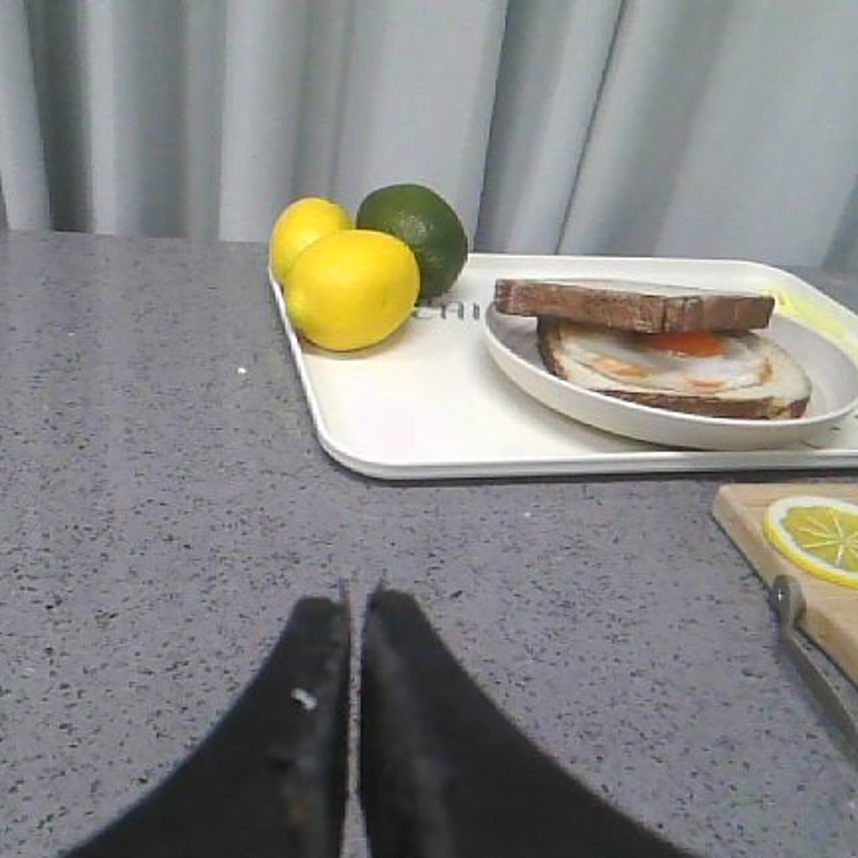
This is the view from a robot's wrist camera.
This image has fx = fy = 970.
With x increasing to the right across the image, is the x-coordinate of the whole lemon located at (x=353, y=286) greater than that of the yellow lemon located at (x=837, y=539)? no
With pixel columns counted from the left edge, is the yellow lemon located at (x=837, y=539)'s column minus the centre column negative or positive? positive
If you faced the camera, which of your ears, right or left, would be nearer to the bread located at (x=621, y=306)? left
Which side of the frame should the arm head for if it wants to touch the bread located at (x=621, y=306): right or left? right
